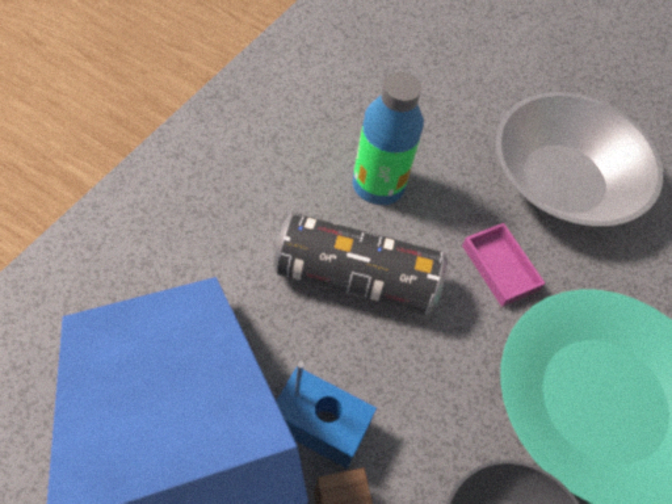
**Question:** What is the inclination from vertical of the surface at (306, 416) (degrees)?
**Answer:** 90

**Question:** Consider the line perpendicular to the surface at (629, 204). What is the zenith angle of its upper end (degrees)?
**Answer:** 49

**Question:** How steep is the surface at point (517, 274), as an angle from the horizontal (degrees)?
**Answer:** 1

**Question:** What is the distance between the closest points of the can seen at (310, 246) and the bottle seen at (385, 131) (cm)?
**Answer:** 5.3

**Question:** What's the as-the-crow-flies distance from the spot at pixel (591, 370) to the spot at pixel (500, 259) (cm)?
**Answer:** 11.9

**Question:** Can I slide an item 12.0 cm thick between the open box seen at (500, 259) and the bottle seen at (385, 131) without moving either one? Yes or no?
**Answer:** No.

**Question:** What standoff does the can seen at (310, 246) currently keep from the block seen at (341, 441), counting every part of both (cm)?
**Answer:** 7.6

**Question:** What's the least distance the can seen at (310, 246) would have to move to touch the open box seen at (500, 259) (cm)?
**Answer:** 3.8

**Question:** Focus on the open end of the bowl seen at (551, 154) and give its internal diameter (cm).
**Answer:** 14.4

